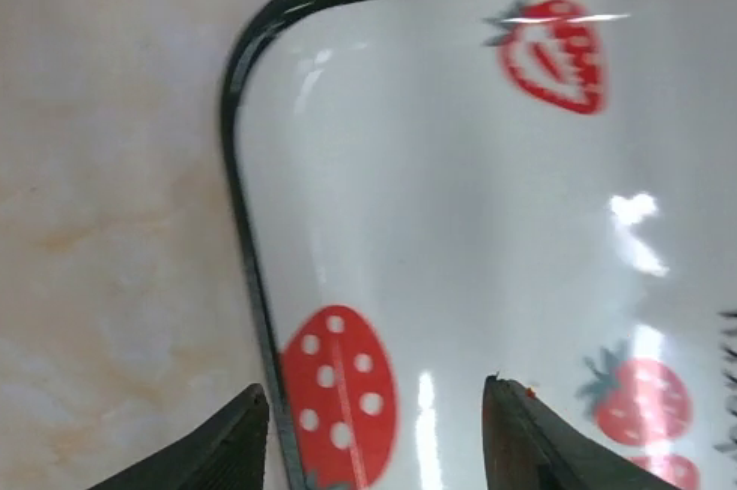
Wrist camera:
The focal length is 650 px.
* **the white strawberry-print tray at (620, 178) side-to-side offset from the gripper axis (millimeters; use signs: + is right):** 78
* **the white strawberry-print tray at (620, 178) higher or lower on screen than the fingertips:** higher
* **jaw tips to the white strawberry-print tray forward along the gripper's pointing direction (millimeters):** 93
